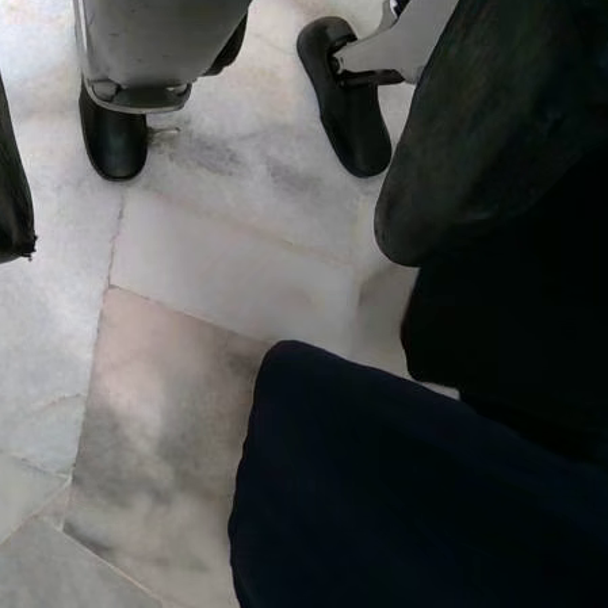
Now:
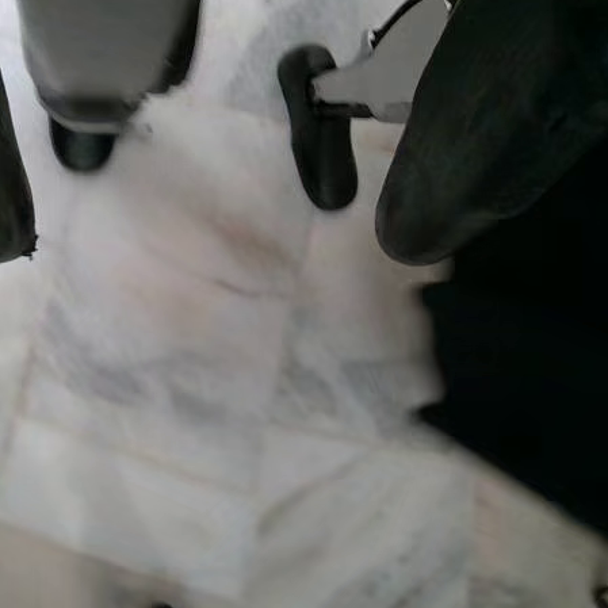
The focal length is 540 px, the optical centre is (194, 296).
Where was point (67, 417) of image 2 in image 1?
[169, 180]
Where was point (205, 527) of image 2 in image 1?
[304, 288]
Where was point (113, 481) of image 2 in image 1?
[215, 241]
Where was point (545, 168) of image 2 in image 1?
on the gripper
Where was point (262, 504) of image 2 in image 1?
[356, 267]
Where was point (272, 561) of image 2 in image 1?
[370, 323]
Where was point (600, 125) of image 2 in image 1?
on the gripper
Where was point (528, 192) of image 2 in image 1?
on the gripper
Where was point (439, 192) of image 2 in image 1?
on the gripper
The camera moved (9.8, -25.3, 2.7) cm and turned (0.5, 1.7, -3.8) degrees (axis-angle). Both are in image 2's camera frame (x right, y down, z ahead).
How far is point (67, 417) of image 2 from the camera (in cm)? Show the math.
Match in image 1: (169, 180)
Lens distortion: small
Corrected for the turn = (169, 180) rotated by (-0.5, -1.7, 3.8) degrees = (161, 183)
Parallax in y = 183 - 417 = -234 px
Pixels from centre = 183 - 296 = -113 px
Depth = (focal length * move down - pixels from centre * move ahead) / parallax = (540 * (-25.3) - (-113) * 2.7) / (-234) = (-13662 - (-305.1)) / (-234) = -13356.9 / (-234) = 57.1 cm
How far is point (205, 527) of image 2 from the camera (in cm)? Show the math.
Match in image 1: (304, 288)
Lens distortion: small
Corrected for the turn = (304, 288) rotated by (-0.5, -1.7, 3.8) degrees = (288, 299)
Parallax in y = 299 - 527 = -228 px
Pixels from centre = 299 - 296 = 3 px
Depth = (focal length * move down - pixels from centre * move ahead) / parallax = (540 * (-25.3) - 3 * 2.7) / (-228) = (-13662 - 8.1) / (-228) = -13670.1 / (-228) = 60.0 cm
